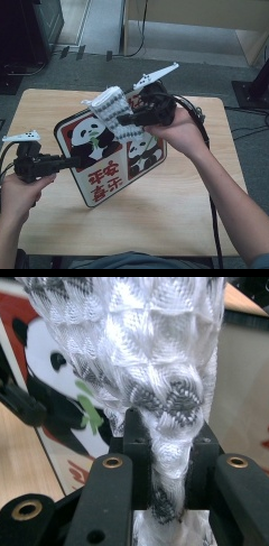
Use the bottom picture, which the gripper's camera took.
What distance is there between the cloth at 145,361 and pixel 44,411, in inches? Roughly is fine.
~6in.

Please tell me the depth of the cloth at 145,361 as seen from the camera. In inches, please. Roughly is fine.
~3in.

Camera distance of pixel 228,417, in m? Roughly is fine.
~0.12m.

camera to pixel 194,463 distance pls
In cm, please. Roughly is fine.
~8cm.

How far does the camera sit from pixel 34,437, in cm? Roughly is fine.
~43cm.

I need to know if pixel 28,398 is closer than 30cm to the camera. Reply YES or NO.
YES.

